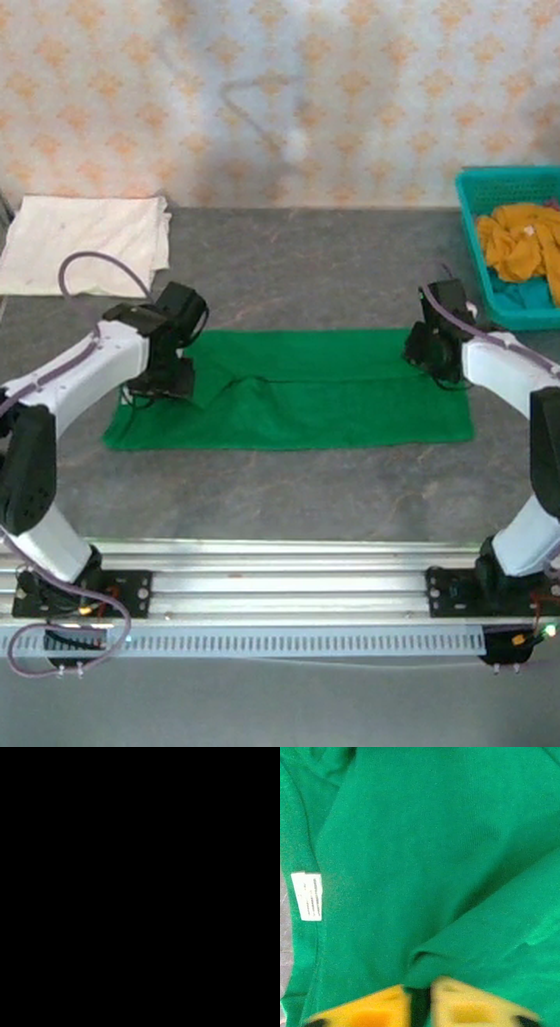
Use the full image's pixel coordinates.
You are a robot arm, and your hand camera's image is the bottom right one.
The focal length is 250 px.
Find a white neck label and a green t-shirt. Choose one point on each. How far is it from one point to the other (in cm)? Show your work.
White neck label: pixel (307, 897), depth ≈ 15.7 cm
Green t-shirt: pixel (439, 839), depth ≈ 13.0 cm
Offset in the image plane ≈ 8.6 cm
Depth offset = 15.7 - 13.0 = 2.7 cm
Distance = √(offset in the image plane² + depth offset²) = √(8.6² + 2.7²) = 9.0 cm
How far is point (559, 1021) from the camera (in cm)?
15.1
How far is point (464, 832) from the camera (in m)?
0.127
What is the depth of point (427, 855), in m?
0.132
